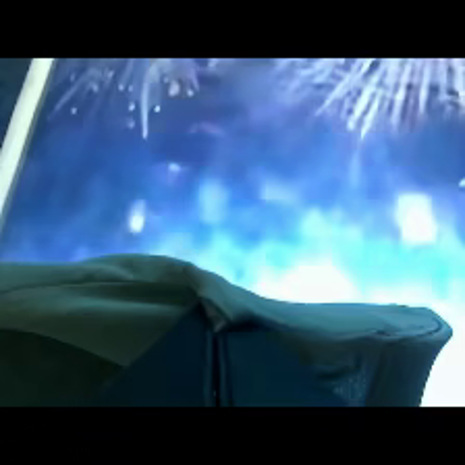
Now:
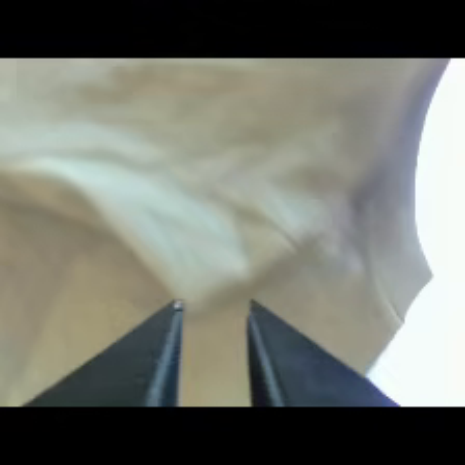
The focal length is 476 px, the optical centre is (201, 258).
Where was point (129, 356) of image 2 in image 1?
on the gripper
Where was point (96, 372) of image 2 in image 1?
on the gripper
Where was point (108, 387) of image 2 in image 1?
on the gripper
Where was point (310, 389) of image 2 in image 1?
on the gripper
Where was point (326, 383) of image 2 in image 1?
on the gripper
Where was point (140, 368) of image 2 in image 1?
on the gripper
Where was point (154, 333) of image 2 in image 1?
on the gripper
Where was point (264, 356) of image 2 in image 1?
on the gripper
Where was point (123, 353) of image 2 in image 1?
on the gripper
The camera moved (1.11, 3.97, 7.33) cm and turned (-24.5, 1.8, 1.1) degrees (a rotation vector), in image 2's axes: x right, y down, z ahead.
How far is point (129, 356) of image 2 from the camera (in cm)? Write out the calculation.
Match in image 1: it moves with the camera, so can't triangulate
Depth ≈ 11.9 cm
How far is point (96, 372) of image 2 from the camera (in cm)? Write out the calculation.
Match in image 1: it moves with the camera, so can't triangulate
Depth ≈ 11.0 cm
